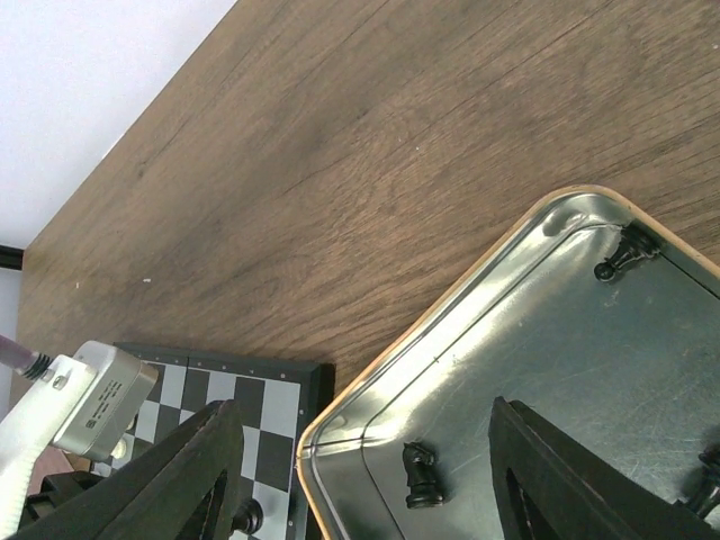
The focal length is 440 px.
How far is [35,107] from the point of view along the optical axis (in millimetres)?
545

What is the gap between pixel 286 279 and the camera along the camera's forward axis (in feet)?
1.06

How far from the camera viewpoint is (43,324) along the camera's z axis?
614 mm

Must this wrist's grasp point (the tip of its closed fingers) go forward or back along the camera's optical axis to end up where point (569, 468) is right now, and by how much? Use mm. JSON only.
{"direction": "back", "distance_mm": 30}

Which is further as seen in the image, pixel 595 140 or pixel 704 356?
pixel 595 140

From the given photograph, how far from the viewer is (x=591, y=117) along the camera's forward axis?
213mm

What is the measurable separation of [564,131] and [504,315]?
0.10 meters

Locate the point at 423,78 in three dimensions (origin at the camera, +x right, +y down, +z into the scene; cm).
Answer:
(4.3, -12.4, 28.3)

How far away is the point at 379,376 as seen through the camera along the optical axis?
20.5 cm

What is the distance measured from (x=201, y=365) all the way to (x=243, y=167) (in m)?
0.17

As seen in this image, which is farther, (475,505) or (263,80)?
(263,80)

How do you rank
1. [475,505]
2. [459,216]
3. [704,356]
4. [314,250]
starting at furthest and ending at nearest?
[314,250], [459,216], [475,505], [704,356]

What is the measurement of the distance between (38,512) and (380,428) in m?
0.16

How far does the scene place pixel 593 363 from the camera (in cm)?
18.9

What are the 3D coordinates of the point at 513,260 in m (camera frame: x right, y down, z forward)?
(0.067, -0.004, 0.189)

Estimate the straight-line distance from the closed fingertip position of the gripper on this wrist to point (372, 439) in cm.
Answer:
16.4

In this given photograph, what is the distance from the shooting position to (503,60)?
0.819 feet

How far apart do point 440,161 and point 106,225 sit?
46.6cm

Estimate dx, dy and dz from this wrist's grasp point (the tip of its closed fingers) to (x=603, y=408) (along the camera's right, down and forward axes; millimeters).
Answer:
(102, 24, 88)

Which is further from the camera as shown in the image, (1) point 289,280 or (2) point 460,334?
(1) point 289,280

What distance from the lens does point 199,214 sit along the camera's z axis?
417mm

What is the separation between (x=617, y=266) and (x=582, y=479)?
147mm

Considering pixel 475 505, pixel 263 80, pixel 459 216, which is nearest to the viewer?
pixel 475 505

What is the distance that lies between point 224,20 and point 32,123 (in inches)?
11.97

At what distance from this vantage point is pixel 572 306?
0.652 feet

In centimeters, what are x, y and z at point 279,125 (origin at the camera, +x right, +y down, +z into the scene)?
(-6.6, -12.2, 36.8)

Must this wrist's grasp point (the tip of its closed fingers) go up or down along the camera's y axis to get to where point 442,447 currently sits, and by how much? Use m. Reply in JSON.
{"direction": "down", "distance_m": 0.056}
